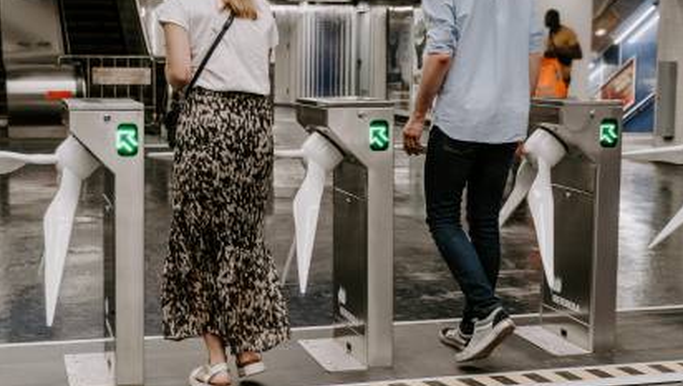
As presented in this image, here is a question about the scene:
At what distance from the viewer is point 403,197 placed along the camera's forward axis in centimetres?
905

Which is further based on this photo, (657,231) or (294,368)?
(657,231)

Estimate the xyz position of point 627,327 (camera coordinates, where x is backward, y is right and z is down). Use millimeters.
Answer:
(-4612, 1180, 554)

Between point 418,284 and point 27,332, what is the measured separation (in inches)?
79.2

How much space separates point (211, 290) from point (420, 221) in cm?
428

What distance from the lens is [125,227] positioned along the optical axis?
3582 millimetres

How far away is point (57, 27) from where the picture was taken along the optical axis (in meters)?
16.8

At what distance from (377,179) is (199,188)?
2.25 ft

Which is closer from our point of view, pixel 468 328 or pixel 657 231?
pixel 468 328

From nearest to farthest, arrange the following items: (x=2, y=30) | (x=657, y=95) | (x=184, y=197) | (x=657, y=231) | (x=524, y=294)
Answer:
(x=184, y=197)
(x=524, y=294)
(x=657, y=231)
(x=657, y=95)
(x=2, y=30)

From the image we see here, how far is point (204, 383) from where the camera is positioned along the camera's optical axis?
3.61 meters

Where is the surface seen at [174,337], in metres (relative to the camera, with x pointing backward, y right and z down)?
(-3.57, -0.54, 0.47)

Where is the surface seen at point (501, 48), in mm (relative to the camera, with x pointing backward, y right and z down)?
(-3812, 552, -498)

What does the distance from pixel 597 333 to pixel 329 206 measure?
14.5 feet

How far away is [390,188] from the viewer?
389 centimetres

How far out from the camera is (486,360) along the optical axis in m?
4.09

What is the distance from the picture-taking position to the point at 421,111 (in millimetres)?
3765

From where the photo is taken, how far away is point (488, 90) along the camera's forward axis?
12.4 ft

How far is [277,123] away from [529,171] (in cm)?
1426

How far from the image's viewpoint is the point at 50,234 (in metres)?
3.64

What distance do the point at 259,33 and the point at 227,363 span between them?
3.94ft

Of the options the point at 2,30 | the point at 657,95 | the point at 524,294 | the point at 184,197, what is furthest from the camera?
the point at 2,30

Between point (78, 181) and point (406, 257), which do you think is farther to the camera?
point (406, 257)
